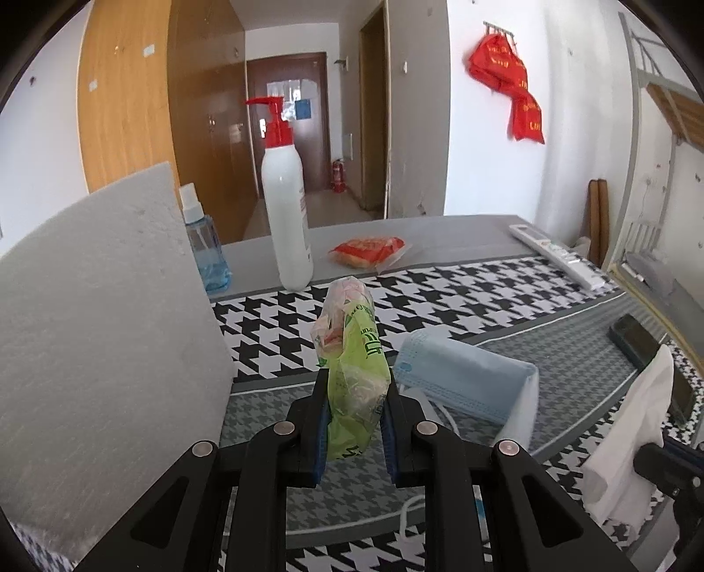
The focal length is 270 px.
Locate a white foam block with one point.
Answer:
(101, 317)

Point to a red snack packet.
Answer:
(370, 251)

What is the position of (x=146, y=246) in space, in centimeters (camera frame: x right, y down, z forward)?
(-9.3, -2.7, 9.3)

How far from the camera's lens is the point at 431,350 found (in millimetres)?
164

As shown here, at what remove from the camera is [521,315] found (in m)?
0.24

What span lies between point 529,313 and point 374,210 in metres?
2.64

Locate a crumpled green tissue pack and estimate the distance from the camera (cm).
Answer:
[354, 370], 9.3 cm

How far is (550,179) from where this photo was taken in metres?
1.23

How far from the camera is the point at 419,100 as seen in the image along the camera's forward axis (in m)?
1.16

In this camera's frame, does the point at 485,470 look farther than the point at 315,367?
No

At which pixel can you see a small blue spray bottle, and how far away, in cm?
[205,247], 26.0 cm

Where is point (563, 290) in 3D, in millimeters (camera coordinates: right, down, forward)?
(271, -20, 273)

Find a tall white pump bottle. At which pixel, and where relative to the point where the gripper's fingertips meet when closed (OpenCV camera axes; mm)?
(288, 220), offset (-60, -114, 106)

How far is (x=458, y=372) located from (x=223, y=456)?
13.7cm

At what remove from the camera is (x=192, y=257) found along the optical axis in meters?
0.14

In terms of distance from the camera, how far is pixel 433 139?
3.812 ft

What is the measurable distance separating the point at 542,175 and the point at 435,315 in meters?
1.64

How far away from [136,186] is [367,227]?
0.36 m

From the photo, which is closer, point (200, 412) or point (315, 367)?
point (200, 412)

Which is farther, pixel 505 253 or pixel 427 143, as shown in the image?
pixel 427 143

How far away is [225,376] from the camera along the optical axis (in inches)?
6.84

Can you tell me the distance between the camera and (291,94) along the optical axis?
2608 mm
